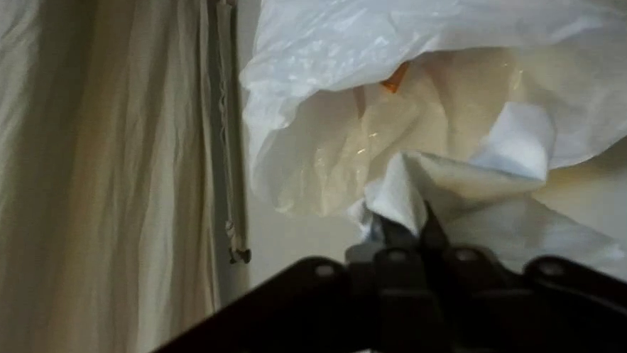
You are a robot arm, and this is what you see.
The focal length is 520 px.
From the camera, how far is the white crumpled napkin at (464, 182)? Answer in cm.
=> It's about 16.3 cm away.
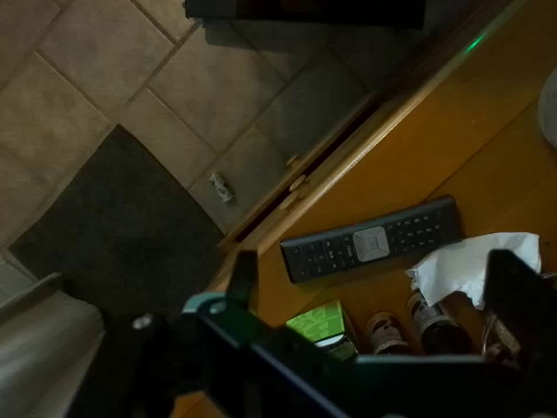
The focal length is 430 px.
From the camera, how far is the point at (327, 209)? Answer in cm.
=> It's about 46.3 cm away.
